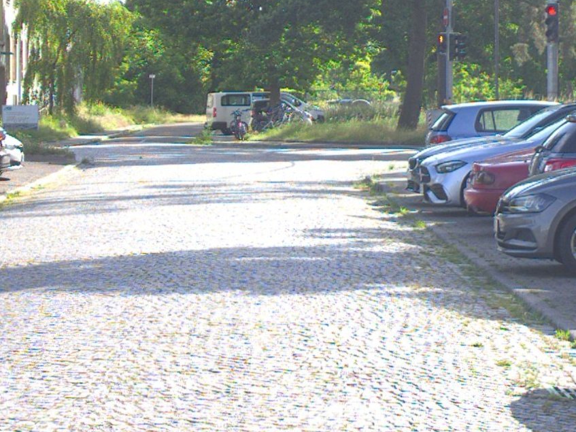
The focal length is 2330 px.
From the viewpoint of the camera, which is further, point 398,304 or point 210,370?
point 398,304

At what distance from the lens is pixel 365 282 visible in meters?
19.3

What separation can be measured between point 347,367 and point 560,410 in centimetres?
177

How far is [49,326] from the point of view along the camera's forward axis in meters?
15.2

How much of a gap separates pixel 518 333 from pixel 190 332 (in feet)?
7.88

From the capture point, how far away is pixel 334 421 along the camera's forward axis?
11235mm

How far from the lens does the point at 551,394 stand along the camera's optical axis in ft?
41.9

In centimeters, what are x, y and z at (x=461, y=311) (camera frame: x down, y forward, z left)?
(69, 1701, -126)

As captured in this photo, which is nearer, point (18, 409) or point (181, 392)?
point (18, 409)

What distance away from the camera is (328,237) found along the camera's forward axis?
25192 millimetres

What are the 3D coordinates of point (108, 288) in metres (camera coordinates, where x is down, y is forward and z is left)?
(0.56, 18.02, 1.39)

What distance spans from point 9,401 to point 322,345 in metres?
3.25

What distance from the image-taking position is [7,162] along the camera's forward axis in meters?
37.9

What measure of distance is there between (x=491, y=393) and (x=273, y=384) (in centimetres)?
118

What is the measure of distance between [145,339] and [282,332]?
991 millimetres

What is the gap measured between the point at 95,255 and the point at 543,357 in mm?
8175

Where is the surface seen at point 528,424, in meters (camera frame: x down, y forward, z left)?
(1.02, 11.58, -1.19)

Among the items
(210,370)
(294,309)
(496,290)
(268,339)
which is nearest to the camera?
(210,370)

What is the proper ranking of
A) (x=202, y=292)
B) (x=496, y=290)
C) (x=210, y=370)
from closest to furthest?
(x=210, y=370) < (x=202, y=292) < (x=496, y=290)

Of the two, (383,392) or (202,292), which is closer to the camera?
(383,392)

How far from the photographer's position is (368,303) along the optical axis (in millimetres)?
17263

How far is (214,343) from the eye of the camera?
14.3m

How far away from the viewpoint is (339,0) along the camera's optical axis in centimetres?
7685
